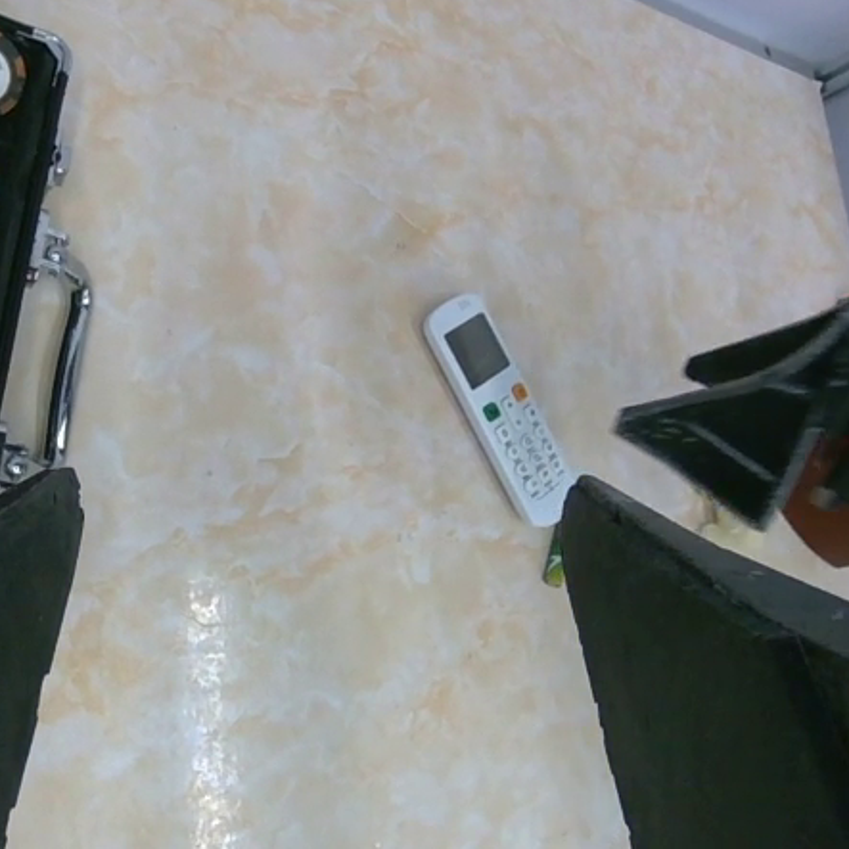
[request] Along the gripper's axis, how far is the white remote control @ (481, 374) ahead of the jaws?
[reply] approximately 23.8 cm
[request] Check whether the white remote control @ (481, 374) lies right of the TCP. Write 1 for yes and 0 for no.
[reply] 1
